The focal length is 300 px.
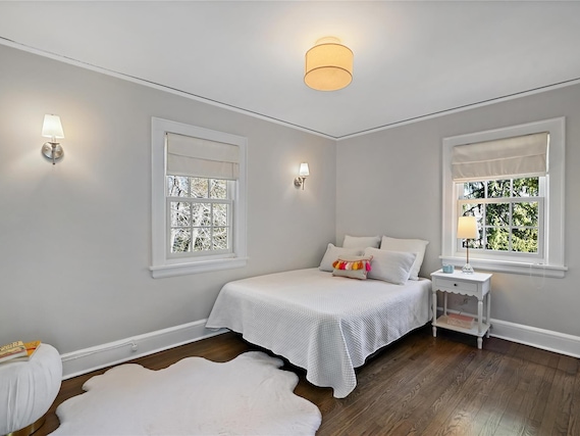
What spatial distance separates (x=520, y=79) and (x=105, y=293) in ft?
13.4

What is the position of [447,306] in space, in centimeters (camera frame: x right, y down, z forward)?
(183, 103, 353)

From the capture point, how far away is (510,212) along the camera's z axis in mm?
3232

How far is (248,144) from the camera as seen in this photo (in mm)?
3518

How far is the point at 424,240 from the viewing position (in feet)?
12.2

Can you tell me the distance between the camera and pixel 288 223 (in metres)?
4.00

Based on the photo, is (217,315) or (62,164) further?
(217,315)

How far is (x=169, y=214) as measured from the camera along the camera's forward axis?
9.73 feet

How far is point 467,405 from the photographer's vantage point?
2041mm

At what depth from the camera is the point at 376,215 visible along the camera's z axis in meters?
4.19

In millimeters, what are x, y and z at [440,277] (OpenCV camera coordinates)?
(1570, 617, 3172)

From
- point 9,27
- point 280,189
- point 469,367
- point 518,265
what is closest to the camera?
point 9,27

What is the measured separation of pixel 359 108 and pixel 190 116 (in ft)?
6.08

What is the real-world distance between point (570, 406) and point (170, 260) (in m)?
3.28

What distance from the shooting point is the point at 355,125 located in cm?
402

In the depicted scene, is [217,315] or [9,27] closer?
[9,27]

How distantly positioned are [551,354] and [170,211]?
3.81 meters

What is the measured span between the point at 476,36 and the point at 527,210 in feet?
6.36

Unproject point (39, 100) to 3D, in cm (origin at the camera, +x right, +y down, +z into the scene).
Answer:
(-188, -88, 222)

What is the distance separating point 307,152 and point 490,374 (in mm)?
3121

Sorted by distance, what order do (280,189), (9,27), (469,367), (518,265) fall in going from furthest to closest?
(280,189)
(518,265)
(469,367)
(9,27)

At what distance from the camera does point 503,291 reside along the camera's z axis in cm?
316
